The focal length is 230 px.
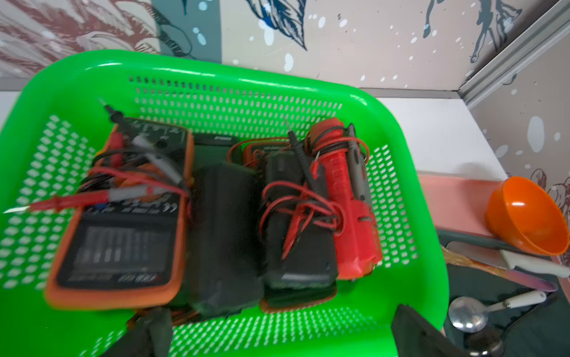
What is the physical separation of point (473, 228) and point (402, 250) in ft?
0.711

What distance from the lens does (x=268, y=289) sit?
232 millimetres

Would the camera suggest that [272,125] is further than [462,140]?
No

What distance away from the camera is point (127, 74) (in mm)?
239

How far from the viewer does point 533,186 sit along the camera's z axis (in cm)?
37.6

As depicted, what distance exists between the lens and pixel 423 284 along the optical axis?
0.226 metres

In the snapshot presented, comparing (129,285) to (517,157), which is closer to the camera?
(129,285)

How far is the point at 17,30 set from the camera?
0.928 feet

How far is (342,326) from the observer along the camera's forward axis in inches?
8.06

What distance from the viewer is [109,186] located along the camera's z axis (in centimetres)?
18.5

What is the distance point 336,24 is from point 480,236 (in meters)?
0.396

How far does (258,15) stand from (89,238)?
33.2 centimetres

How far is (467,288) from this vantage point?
1.080 feet

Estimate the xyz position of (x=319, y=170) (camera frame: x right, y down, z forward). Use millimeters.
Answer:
(36, -8, 243)

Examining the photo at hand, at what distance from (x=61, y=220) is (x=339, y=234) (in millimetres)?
250

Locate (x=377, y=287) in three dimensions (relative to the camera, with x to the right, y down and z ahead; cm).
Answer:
(10.5, 11.7, 26.7)

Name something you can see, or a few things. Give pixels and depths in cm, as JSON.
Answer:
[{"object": "basket", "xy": [205, 69], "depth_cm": 25.4}, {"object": "black multimeter", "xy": [223, 240], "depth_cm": 19.3}, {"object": "red meter", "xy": [350, 213], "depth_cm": 23.7}, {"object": "orange-edged meter", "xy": [118, 240], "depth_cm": 17.2}]

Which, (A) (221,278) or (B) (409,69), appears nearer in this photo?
(A) (221,278)
